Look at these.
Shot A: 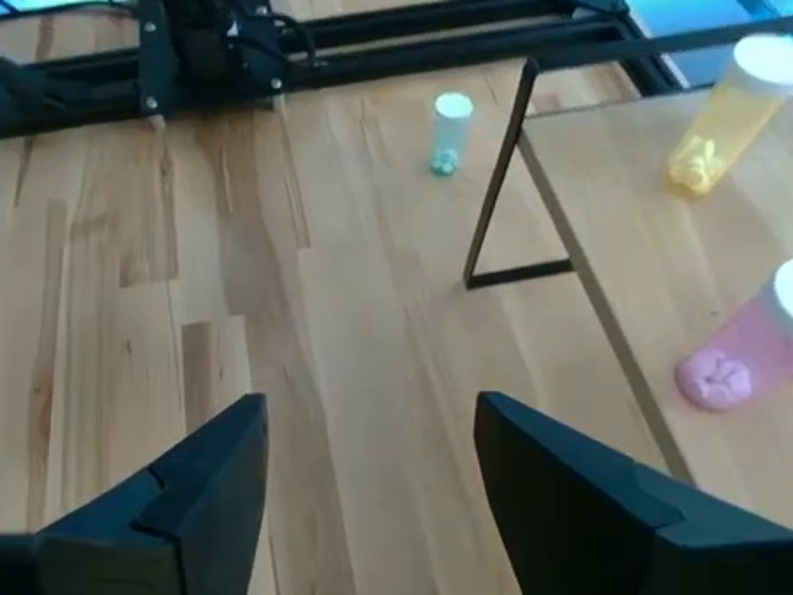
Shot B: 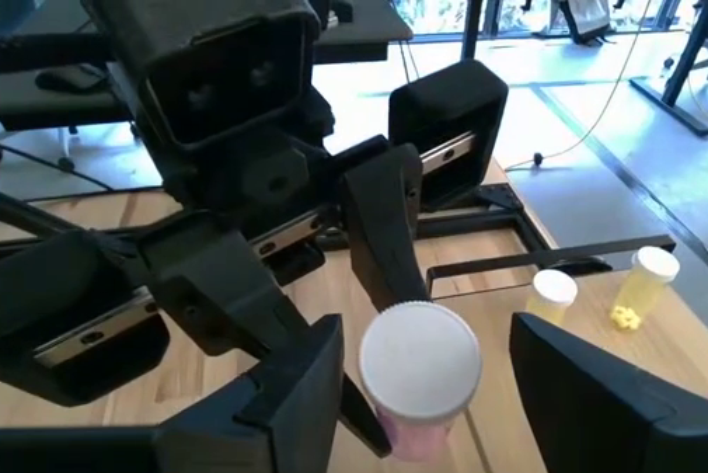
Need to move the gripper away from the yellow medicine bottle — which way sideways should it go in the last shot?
Left.

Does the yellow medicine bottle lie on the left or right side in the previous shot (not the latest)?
Right.

